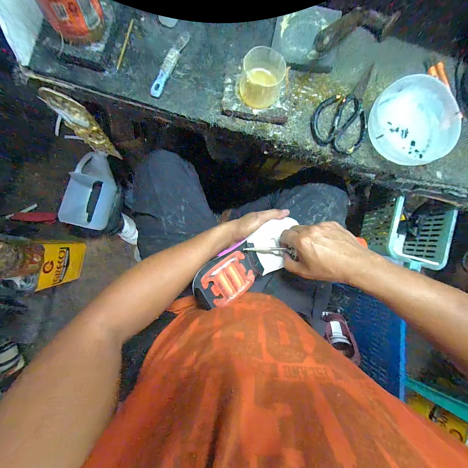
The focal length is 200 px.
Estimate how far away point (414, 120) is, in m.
0.347
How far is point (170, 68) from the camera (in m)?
0.345
